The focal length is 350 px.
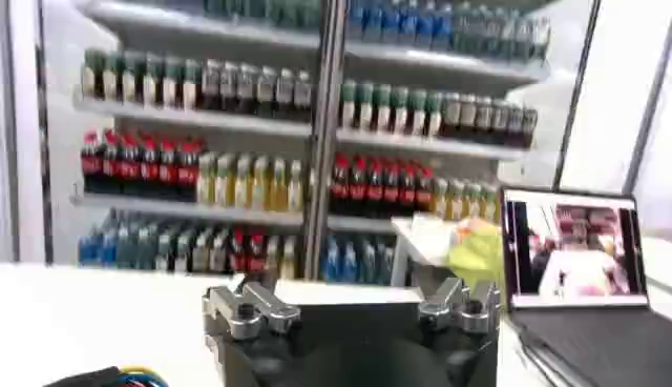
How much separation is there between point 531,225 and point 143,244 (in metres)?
1.369

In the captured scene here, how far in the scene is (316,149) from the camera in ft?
4.210

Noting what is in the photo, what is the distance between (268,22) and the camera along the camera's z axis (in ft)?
4.403

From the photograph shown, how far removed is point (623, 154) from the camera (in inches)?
84.01

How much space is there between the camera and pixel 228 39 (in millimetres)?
1373

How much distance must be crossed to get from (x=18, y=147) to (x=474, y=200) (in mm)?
2346

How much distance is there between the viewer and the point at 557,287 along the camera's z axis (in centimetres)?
68.5

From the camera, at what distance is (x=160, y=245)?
139.4cm

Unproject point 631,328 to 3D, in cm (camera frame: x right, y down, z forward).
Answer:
(54.2, 23.8, 64.0)

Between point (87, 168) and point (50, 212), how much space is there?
201 millimetres

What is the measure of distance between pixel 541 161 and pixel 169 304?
1557 millimetres

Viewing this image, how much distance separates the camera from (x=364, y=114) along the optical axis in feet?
4.647

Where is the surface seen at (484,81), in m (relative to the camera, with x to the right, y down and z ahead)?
(0.658, -0.540, 1.576)

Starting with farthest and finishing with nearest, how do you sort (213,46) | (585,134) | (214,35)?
(585,134)
(213,46)
(214,35)

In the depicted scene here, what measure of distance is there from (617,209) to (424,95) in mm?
850

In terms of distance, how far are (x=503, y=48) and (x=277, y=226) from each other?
1.242 m

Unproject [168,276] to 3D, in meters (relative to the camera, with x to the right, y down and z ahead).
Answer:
(-0.321, 0.141, 0.646)

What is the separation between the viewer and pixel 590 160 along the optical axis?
210.9 cm

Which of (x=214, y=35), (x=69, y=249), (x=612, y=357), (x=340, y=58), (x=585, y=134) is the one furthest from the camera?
(x=585, y=134)

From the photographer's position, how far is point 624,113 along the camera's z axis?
207.9 cm

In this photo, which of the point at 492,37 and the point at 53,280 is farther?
the point at 492,37

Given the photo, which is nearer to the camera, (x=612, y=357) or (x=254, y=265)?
(x=612, y=357)

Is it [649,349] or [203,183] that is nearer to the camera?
[649,349]
